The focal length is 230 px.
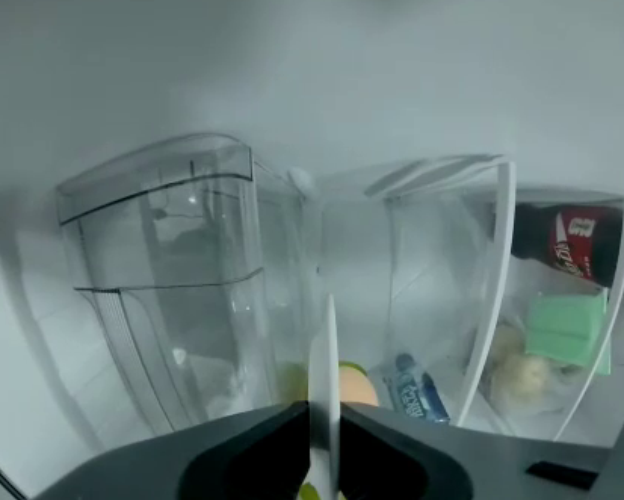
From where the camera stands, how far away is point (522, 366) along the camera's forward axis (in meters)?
0.273

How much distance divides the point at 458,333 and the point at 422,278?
167 millimetres

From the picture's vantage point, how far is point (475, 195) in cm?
37.2

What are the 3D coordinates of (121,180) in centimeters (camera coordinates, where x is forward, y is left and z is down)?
(10.2, 10.0, -4.1)

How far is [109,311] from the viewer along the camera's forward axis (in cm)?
11.5

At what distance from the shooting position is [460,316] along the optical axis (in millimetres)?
425

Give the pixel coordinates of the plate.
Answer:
[325,404]

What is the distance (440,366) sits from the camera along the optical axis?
446mm

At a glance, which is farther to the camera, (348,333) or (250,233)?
(348,333)

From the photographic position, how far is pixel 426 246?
0.411 meters

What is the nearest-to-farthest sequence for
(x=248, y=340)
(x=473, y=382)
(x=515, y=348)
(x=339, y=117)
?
(x=339, y=117) → (x=248, y=340) → (x=473, y=382) → (x=515, y=348)

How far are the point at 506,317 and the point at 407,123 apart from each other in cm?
47.8

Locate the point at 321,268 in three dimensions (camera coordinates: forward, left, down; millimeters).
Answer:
(429, -17, 34)

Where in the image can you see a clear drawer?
(180, 281)

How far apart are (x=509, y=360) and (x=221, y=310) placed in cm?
48.3

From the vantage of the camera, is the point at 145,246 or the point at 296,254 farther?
the point at 296,254

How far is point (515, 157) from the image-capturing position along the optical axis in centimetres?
12.8

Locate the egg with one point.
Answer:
(358, 385)

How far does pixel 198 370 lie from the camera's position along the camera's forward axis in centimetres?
12.1

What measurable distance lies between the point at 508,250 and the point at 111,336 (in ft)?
0.916
